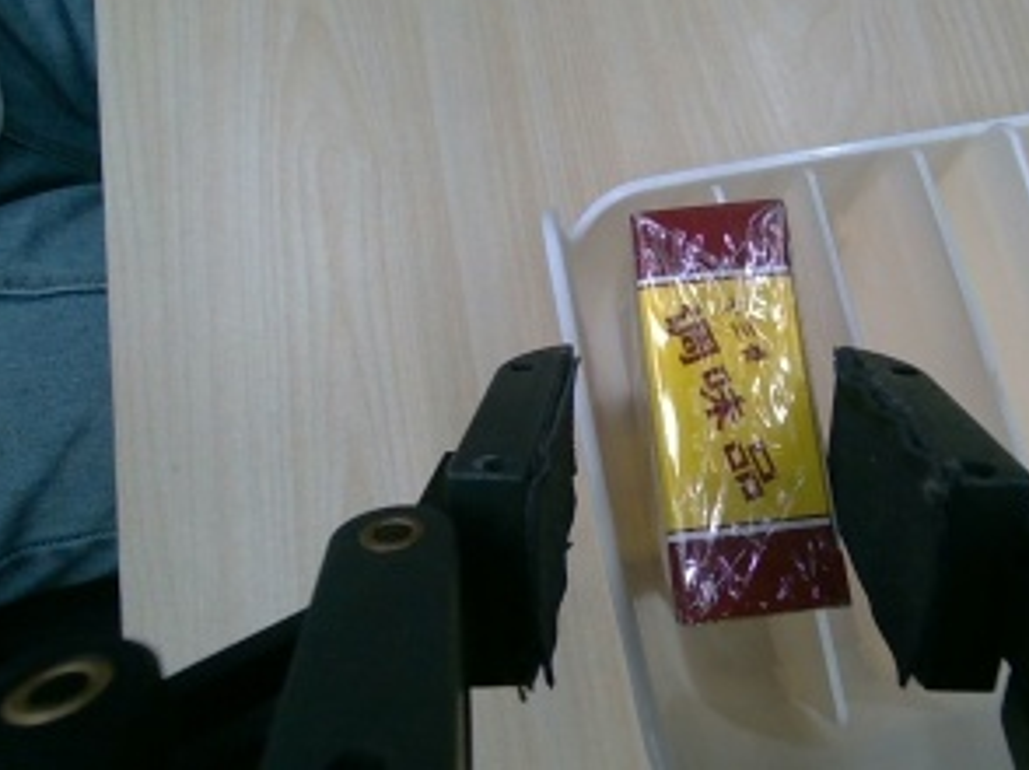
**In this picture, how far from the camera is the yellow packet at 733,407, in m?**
It's roughly 0.121 m from the lens.

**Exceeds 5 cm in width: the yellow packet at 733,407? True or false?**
False

